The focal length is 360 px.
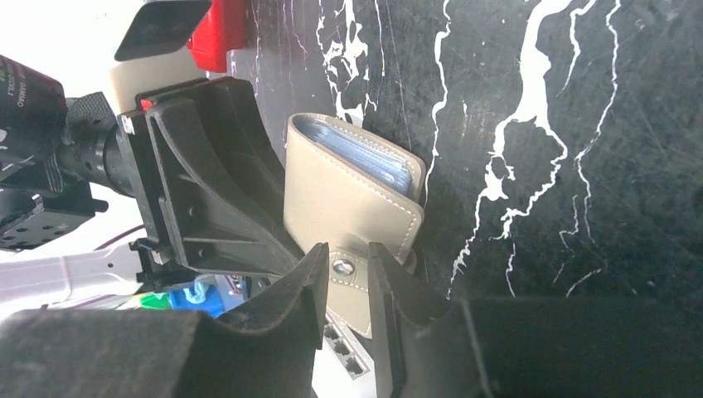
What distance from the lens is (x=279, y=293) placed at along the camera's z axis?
9.4 centimetres

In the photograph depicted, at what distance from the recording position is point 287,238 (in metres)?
0.202

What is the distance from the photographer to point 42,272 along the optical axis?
1.380 ft

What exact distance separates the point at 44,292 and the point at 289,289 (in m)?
0.485

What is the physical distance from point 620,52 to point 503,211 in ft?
0.178

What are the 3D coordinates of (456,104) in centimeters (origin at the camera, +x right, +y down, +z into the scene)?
(3.7, -3.5, 12.7)

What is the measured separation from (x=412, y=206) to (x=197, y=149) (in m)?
0.113

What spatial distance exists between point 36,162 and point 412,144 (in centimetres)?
21.9

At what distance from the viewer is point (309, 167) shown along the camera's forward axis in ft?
0.553

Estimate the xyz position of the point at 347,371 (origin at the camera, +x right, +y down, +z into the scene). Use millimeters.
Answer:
(-3, 101, 215)

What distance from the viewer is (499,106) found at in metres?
0.112

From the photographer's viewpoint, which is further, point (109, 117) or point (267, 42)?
point (267, 42)

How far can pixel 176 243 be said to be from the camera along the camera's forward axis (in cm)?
20.9

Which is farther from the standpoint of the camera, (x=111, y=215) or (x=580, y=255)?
(x=111, y=215)

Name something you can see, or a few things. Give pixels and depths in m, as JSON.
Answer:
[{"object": "grey-beige stitched leather card holder", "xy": [348, 199], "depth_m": 0.160}]

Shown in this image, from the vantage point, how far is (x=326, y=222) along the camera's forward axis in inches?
6.98

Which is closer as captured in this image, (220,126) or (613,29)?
(613,29)

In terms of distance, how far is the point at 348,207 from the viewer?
0.162 metres
